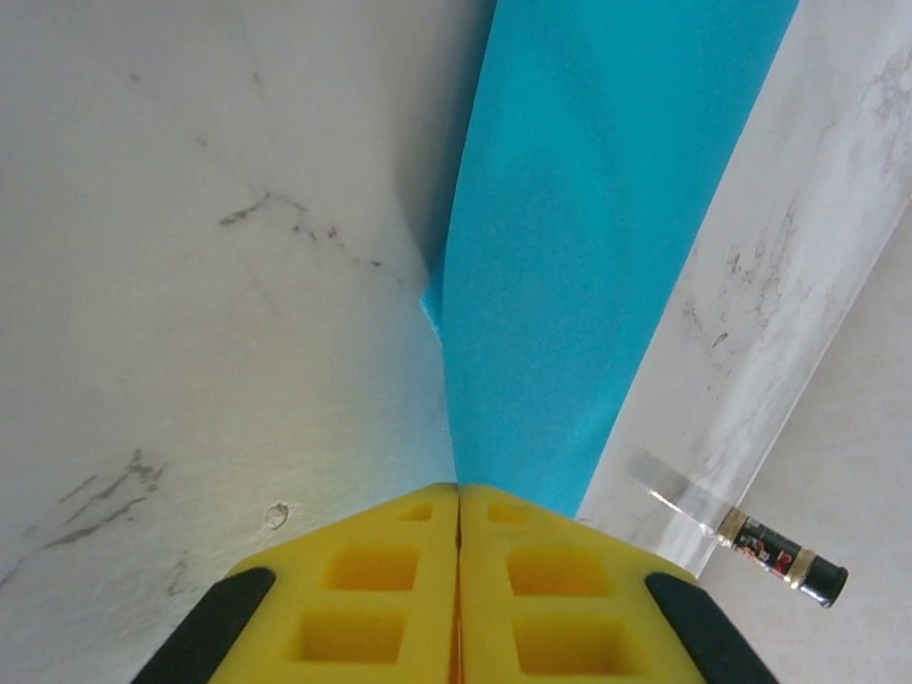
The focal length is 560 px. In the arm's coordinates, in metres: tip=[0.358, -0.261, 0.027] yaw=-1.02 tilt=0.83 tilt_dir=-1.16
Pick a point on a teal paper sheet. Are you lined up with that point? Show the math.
Teal paper sheet: pixel (613, 106)
Where the gripper would land if it went straight down: (401, 467)
Error right in the image ≈ 0.051 m
Error up in the image ≈ 0.056 m
Image right, in the arm's axes = (cos(yaw), sin(yaw)) = (cos(-1.02), sin(-1.02)) = (0.523, -0.852)
Image up, in the arm's axes = (-sin(yaw), cos(yaw)) = (0.852, 0.523)
Move = error right · image right + error up · image up = 0.051 · (0.523, -0.852) + 0.056 · (0.852, 0.523) = (0.074, -0.014) m
Target = tip + move = (0.358, -0.261) + (0.074, -0.014) = (0.432, -0.275) m
Distance to move = √(0.074² + (-0.014)²) = 0.075 m
Lined up (within 0.02 m)? 0.075 ≥ 0.02, so no
